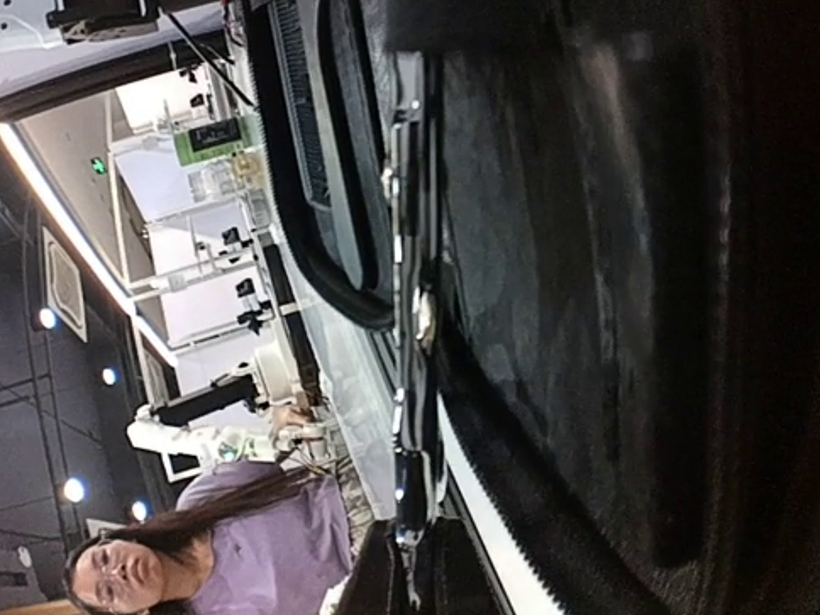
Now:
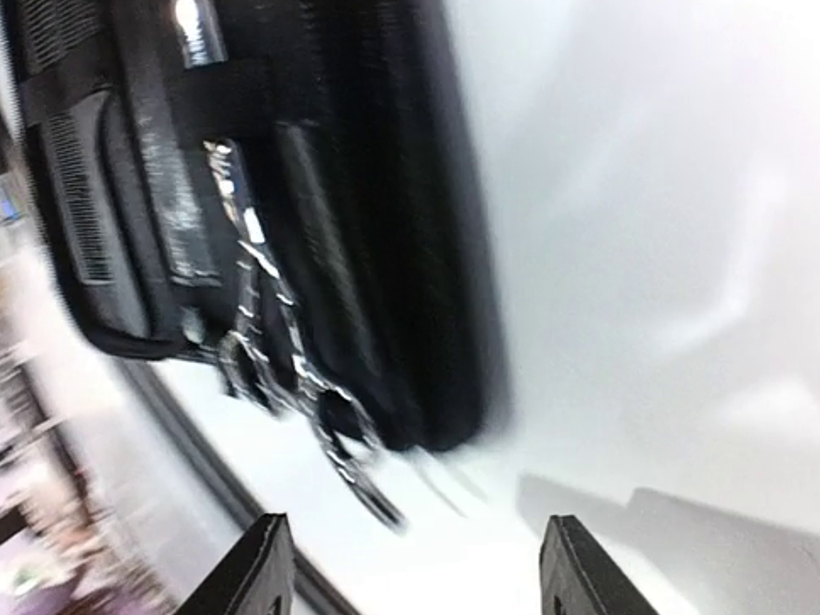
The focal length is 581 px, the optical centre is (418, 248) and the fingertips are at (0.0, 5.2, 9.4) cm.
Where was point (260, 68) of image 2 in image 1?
out of view
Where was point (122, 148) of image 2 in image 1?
[348, 46]
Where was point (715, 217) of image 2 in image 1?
out of view
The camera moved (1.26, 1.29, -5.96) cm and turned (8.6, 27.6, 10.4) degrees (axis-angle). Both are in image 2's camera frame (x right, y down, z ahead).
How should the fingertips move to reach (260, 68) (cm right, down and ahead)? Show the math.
In image 1: out of view, so can't triangulate
Depth ≈ 11.2 cm
Right of the camera ≈ -3.2 cm
Down from the camera ≈ -3.7 cm
From the fingertips = (right, down, depth) - fingertips = (-3.2, -3.7, 11.2) - (0.0, 5.2, 9.4) = (-3.2, -8.9, 1.8) cm
Is that point where the fingertips would close? no
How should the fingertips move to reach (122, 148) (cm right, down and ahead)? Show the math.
In image 1: (348, 46)
Lens distortion: too large to triangulate
Depth ≈ 17.6 cm
Right of the camera ≈ -9.9 cm
Down from the camera ≈ -3.4 cm
From the fingertips = (right, down, depth) - fingertips = (-9.9, -3.4, 17.6) - (0.0, 5.2, 9.4) = (-9.9, -8.6, 8.2) cm
Is that point where the fingertips would close? no
